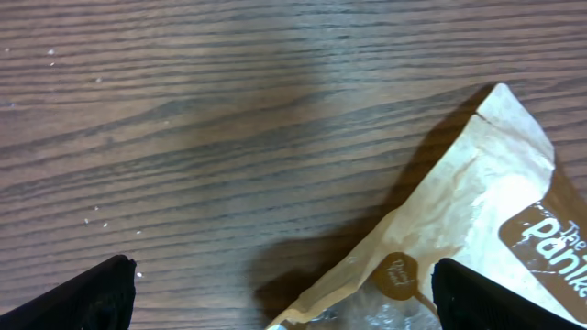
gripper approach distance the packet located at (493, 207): 0.04 m
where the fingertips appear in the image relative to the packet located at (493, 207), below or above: below
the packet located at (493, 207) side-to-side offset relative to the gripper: right: 0.09 m
